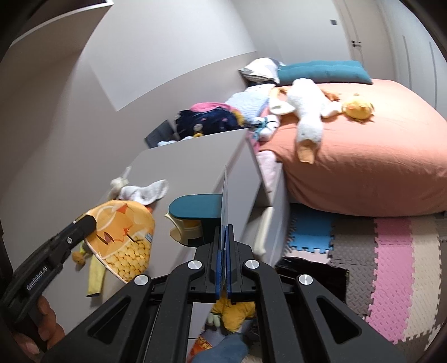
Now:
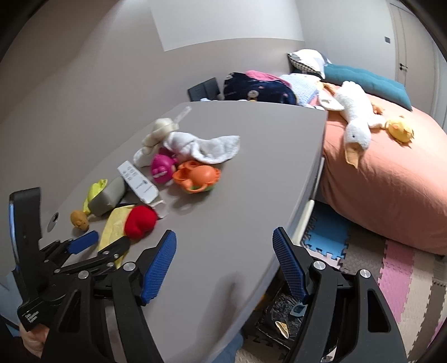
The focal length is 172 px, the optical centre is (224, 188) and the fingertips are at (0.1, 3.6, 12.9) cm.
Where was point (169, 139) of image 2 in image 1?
[121, 193]
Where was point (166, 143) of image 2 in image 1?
[120, 196]
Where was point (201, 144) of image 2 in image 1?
[141, 192]
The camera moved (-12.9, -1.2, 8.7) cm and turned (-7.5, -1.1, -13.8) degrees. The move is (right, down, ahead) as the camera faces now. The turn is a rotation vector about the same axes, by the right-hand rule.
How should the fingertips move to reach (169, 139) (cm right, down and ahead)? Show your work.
Same point in image 1: (121, 193)
Lens distortion: too large to triangulate
Estimated depth ≈ 25.1 cm
Right of the camera ≈ -8.6 cm
Down from the camera ≈ -7.7 cm
Offset = (right, down, depth) − fingertips = (-8.6, -7.7, 25.1) − (0.1, 3.6, 12.9) = (-8.7, -11.3, 12.2) cm
Between the fingers? no
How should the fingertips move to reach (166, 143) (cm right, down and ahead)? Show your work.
Same point in image 1: (120, 196)
Lens distortion: too large to triangulate
Estimated depth ≈ 25.2 cm
Right of the camera ≈ -9.1 cm
Down from the camera ≈ -7.0 cm
Offset = (right, down, depth) − fingertips = (-9.1, -7.0, 25.2) − (0.1, 3.6, 12.9) = (-9.2, -10.6, 12.3) cm
Between the fingers? no
